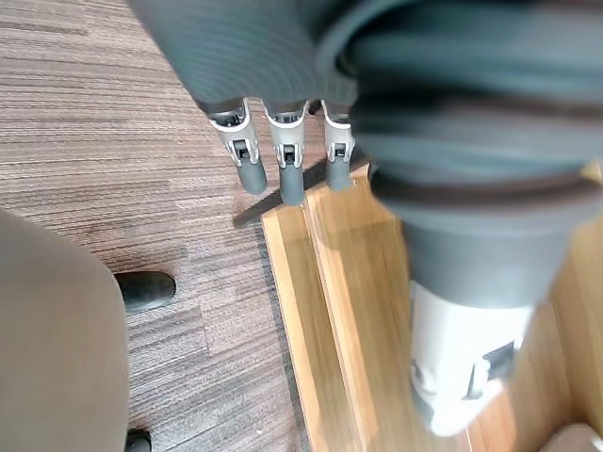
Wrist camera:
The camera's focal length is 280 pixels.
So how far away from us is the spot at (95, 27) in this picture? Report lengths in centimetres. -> 50.8
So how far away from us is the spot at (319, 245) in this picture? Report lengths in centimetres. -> 37.0
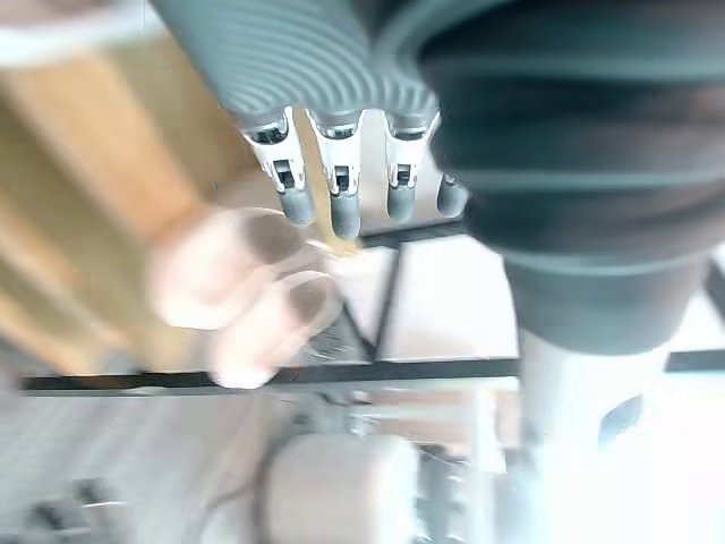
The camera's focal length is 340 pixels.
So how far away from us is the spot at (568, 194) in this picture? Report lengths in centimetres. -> 6.3
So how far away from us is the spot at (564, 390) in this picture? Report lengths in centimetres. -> 12.2
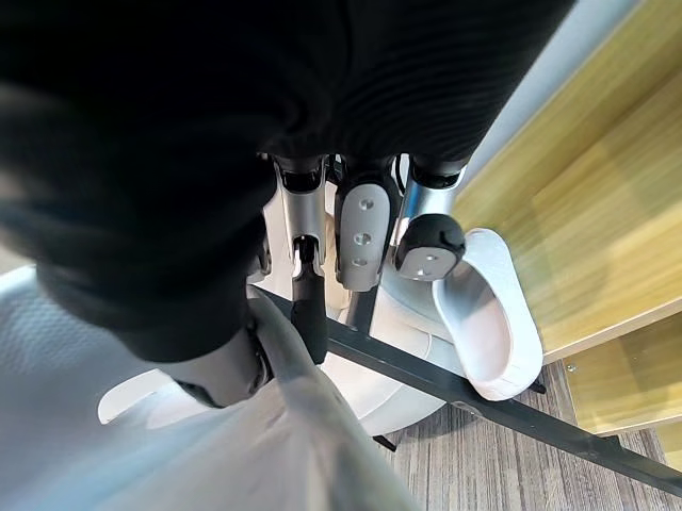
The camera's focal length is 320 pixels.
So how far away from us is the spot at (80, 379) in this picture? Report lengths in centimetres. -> 11.0
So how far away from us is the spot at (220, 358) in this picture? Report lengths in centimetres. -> 7.5
